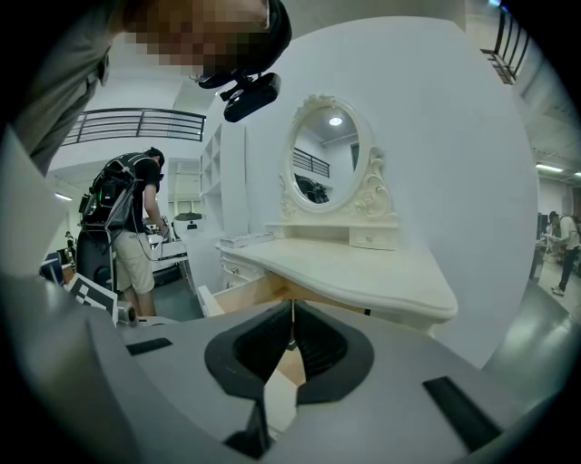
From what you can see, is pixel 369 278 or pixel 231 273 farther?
pixel 231 273

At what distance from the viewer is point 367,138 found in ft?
1.509

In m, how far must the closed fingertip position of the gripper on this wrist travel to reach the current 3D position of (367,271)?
0.238

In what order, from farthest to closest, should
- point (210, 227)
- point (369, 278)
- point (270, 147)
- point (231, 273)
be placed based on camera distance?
1. point (210, 227)
2. point (270, 147)
3. point (231, 273)
4. point (369, 278)

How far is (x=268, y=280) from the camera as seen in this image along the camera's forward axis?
0.435m

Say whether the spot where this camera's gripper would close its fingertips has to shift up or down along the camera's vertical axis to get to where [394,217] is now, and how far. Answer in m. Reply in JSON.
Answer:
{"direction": "up", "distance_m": 0.108}

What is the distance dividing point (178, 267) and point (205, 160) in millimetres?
1662

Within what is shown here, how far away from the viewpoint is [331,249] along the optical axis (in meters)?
0.464

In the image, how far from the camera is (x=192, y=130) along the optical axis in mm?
2324

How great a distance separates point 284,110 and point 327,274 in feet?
3.486

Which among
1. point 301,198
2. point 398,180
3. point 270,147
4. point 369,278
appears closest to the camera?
point 369,278

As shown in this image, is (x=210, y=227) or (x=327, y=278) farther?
(x=210, y=227)

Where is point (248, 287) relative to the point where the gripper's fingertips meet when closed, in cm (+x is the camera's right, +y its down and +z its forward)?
(-13.2, 11.1, 27.5)

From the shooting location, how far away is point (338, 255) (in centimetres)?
40.7

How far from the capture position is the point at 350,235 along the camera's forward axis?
472 mm

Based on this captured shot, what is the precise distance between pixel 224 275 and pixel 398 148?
3.121 feet

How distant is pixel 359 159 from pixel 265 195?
0.702m

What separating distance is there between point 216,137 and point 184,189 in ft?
8.656

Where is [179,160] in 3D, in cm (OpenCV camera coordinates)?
(-248.9, -154.4, 224.7)

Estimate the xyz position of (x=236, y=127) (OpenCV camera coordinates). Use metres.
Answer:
(-0.564, -1.013, 1.076)

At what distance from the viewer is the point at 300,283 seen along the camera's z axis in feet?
0.907

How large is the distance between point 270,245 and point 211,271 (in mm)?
804

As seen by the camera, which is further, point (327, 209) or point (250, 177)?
point (250, 177)

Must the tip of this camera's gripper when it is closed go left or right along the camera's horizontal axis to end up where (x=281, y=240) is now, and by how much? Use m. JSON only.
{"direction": "left", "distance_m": 0.060}

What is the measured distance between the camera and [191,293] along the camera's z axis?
1427 mm

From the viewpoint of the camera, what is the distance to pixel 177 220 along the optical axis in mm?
1831

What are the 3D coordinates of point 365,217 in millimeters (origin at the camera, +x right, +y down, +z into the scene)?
(284, -59, 522)
